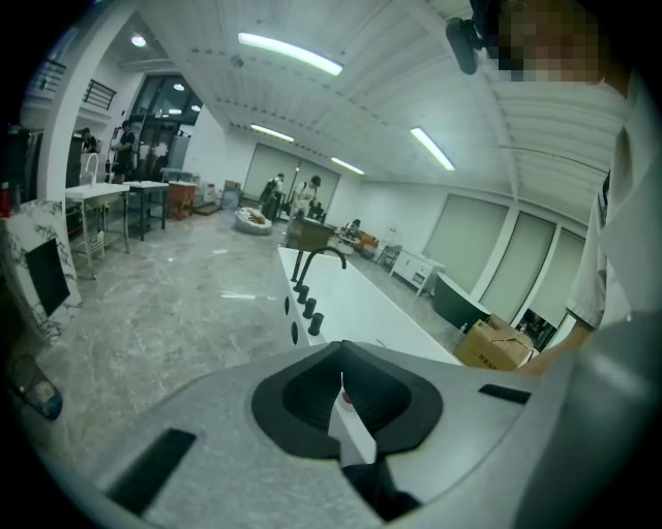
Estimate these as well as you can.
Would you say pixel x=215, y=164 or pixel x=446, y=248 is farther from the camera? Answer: pixel x=215, y=164
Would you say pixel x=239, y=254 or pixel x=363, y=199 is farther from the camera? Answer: pixel x=363, y=199
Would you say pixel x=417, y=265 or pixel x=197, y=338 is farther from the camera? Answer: pixel x=417, y=265
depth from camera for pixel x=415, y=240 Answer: ~3.83 m
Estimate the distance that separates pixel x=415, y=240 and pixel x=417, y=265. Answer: ~0.92 m
